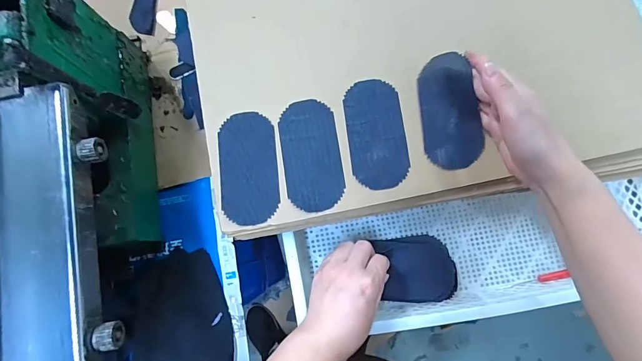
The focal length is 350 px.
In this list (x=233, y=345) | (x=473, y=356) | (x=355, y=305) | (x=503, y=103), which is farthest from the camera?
(x=473, y=356)

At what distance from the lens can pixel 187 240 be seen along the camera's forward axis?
527 mm

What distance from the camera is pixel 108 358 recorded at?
447 millimetres

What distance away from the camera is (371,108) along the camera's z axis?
0.42 meters

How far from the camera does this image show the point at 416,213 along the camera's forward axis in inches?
18.38

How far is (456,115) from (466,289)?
0.22 metres

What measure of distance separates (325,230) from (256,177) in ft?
0.41

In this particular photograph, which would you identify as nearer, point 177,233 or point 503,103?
point 503,103

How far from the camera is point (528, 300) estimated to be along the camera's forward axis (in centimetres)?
40.1

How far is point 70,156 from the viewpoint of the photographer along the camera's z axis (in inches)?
12.95

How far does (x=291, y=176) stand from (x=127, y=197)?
226 millimetres

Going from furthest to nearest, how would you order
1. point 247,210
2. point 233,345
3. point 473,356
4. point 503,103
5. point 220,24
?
1. point 473,356
2. point 233,345
3. point 220,24
4. point 247,210
5. point 503,103

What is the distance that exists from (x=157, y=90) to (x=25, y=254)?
31.4 cm

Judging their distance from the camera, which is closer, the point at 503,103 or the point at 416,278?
the point at 503,103

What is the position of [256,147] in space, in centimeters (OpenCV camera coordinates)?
(-7.6, -3.9, 41.4)

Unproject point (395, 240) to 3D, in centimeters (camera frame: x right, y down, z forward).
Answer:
(9.6, 7.7, 45.2)

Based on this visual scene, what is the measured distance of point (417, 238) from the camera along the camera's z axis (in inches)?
17.90

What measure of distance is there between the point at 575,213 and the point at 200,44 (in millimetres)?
439

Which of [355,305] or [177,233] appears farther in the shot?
[177,233]

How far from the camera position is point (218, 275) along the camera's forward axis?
1.681 ft

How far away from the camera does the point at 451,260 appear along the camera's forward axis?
454 millimetres

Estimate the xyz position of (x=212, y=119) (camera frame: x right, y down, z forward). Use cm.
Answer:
(-12.9, -7.2, 41.8)

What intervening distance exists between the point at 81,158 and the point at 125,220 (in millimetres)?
142
